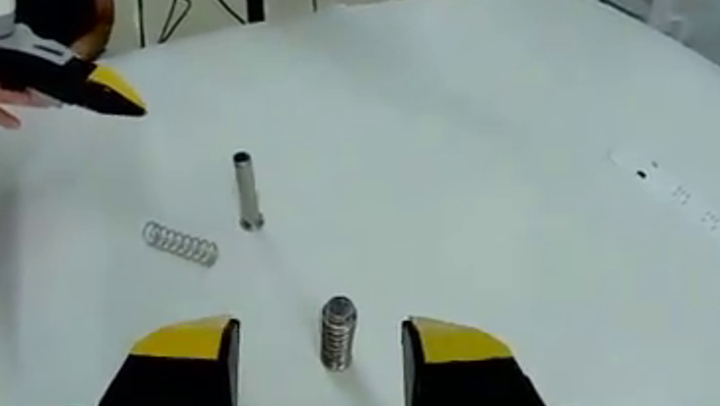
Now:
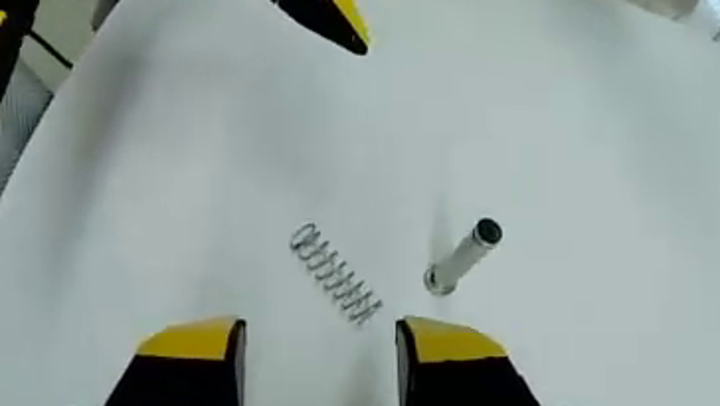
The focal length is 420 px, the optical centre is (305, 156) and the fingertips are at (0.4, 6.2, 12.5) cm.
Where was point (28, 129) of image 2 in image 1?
out of view
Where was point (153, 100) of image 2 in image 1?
[35, 216]
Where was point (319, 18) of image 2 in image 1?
[111, 105]
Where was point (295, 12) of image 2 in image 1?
[98, 108]
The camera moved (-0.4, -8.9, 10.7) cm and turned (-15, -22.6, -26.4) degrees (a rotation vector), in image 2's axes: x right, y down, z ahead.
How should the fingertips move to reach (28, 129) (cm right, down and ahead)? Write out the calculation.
Same point in image 1: out of view, so can't triangulate
Depth by eye ≈ 23.6 cm
Right of the camera ≈ -18.5 cm
Down from the camera ≈ -1.8 cm
Offset = (right, down, depth) - fingertips = (-18.5, -1.8, 23.6) - (0.4, 6.2, 12.5) = (-18.9, -8.0, 11.1) cm
Between the fingers? no
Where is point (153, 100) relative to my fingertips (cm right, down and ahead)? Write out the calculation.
Same point in image 1: (35, 216)
Lens distortion: too large to triangulate
Depth by eye ≈ 25.3 cm
Right of the camera ≈ -9.7 cm
Down from the camera ≈ -3.6 cm
Offset = (right, down, depth) - fingertips = (-9.7, -3.6, 25.3) - (0.4, 6.2, 12.5) = (-10.1, -9.8, 12.8) cm
Between the fingers? no
